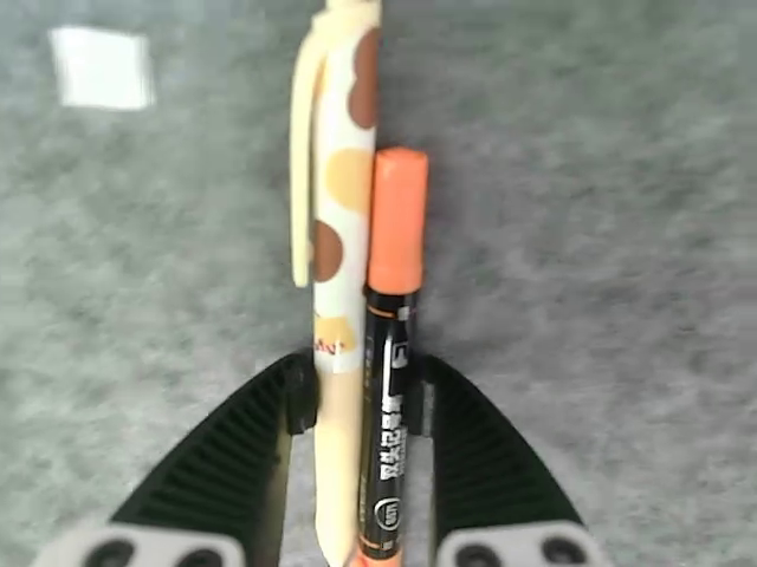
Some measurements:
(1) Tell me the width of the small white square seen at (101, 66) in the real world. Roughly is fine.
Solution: Roughly 23 millimetres
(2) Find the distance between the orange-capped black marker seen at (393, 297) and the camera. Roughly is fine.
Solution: Roughly 119 millimetres
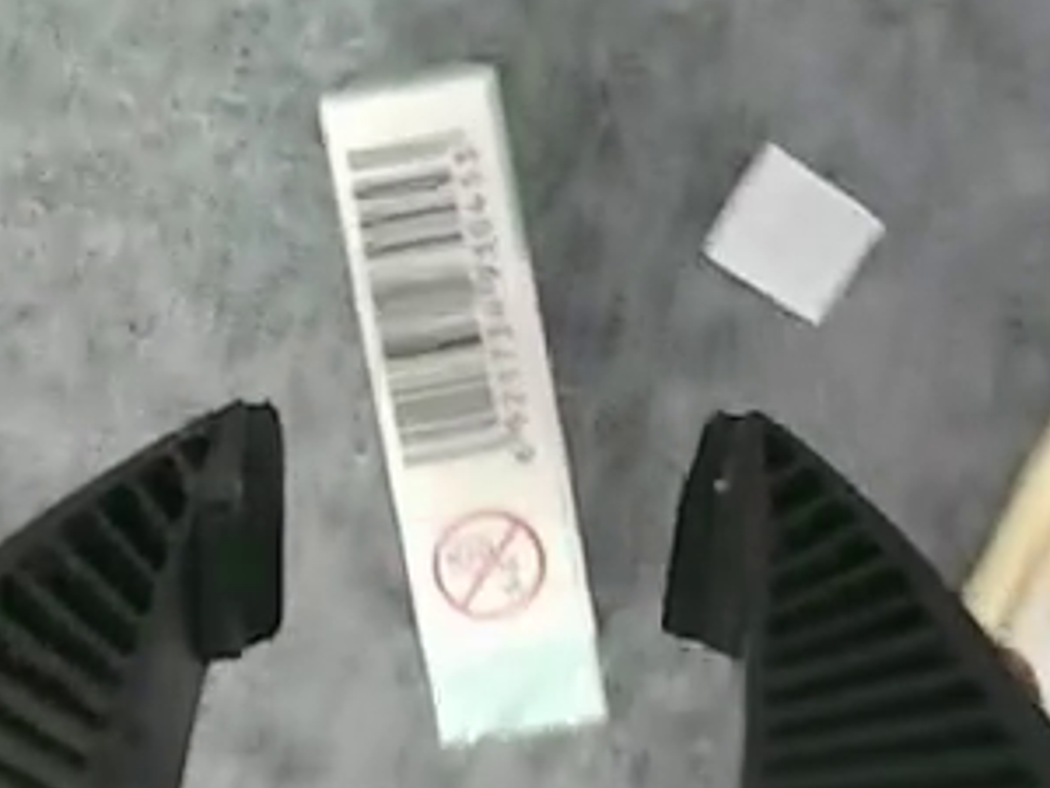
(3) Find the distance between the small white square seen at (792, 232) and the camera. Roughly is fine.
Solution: Roughly 152 millimetres
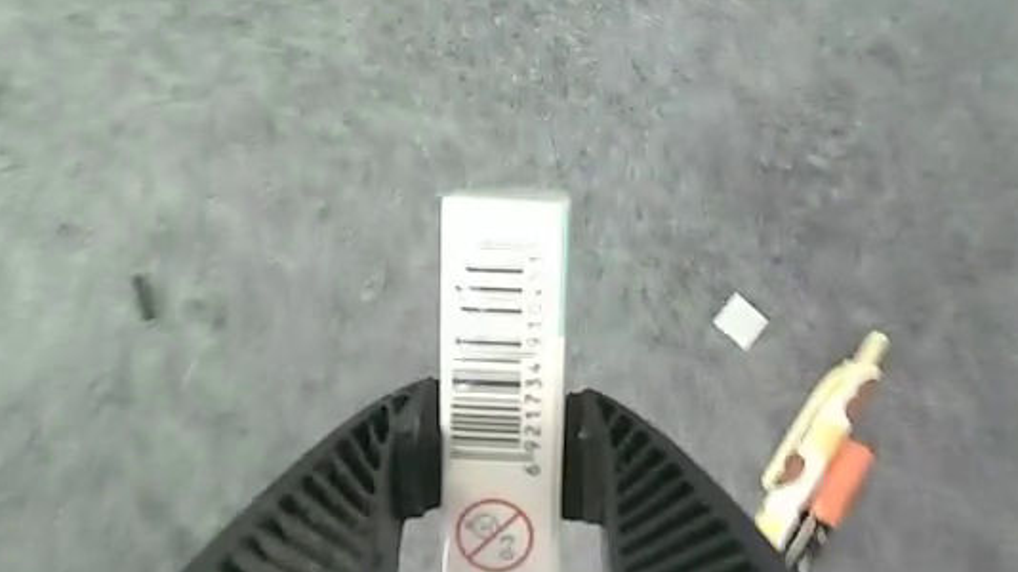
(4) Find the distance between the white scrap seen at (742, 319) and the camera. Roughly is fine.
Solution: Roughly 265 millimetres
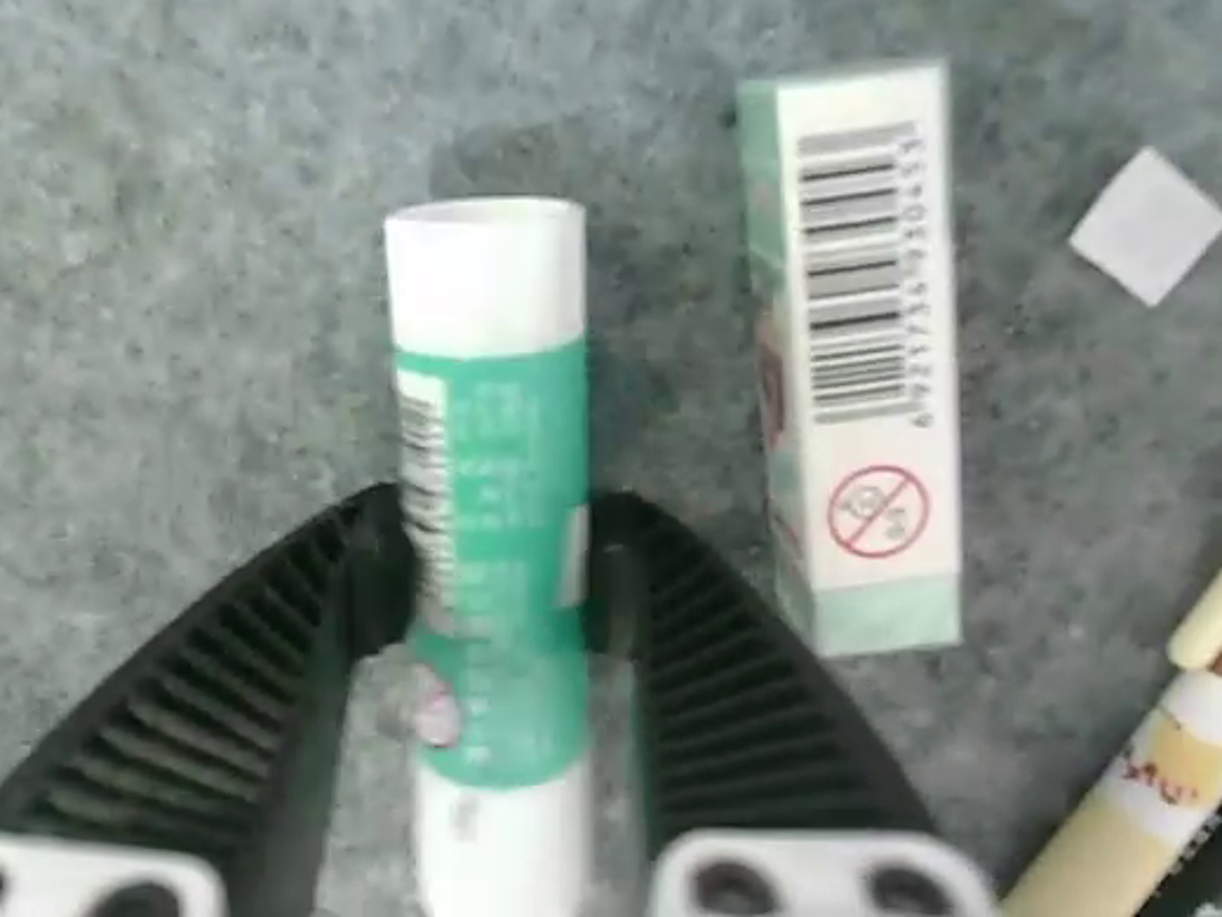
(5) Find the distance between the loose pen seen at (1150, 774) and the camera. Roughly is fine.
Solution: Roughly 124 millimetres
